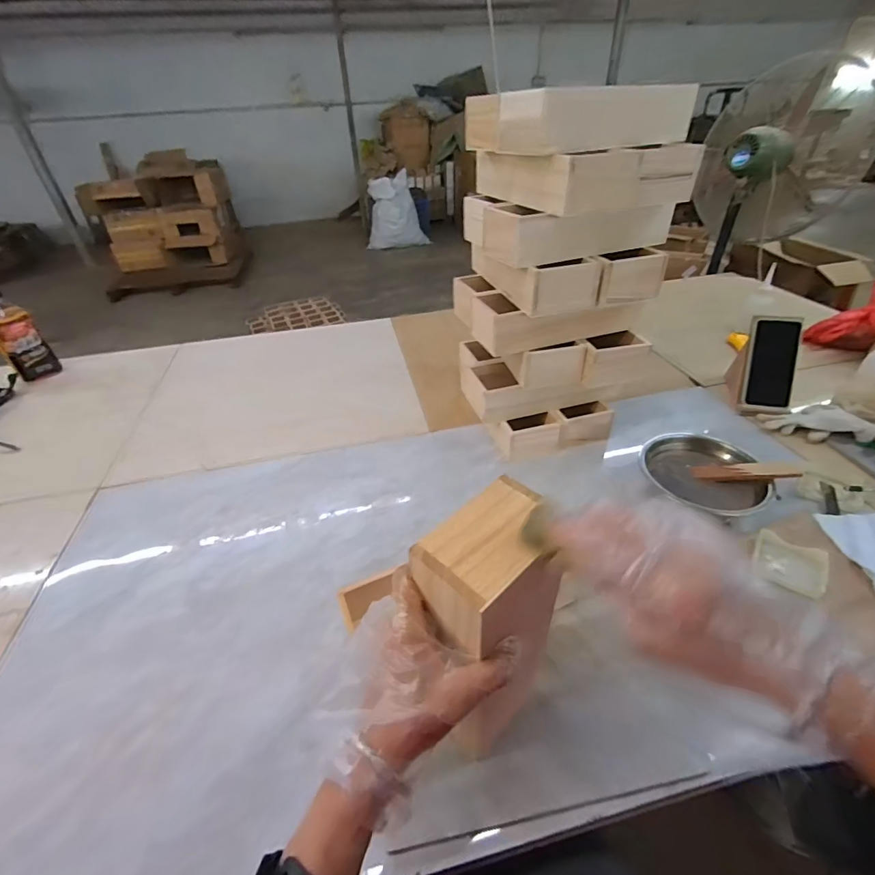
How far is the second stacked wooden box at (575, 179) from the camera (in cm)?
63.9
